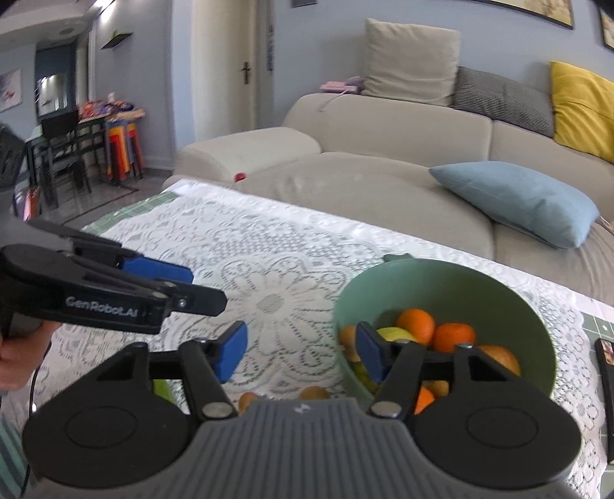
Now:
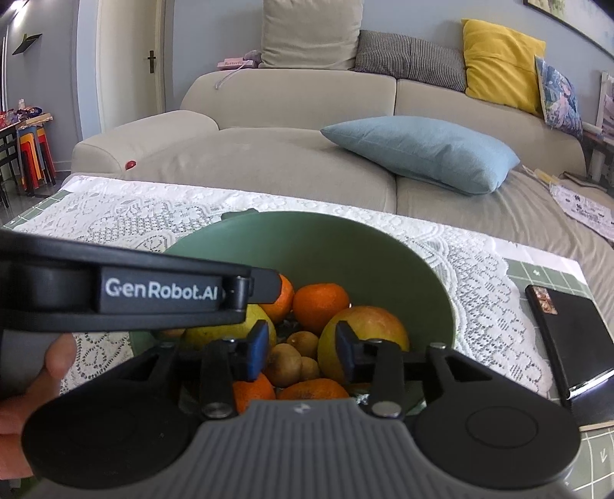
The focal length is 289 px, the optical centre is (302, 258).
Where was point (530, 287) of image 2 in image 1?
[599, 340]
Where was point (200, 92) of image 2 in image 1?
[303, 112]
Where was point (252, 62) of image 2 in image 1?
[356, 88]
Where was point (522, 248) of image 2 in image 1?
[595, 303]
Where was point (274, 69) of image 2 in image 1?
[377, 98]
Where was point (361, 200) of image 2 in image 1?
[467, 245]
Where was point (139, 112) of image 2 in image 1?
[233, 120]
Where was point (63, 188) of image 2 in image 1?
[170, 189]
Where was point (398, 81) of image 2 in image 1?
[493, 122]
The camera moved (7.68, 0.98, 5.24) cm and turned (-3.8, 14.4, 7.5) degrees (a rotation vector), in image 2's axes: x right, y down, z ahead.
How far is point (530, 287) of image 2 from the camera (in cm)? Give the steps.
Match in image 1: (599, 340)
Lens distortion: too large to triangulate
Depth ≈ 28.0 cm
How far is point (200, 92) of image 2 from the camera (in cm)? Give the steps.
Match in image 1: (303, 112)
Lens distortion: too large to triangulate
Depth ≈ 113.3 cm
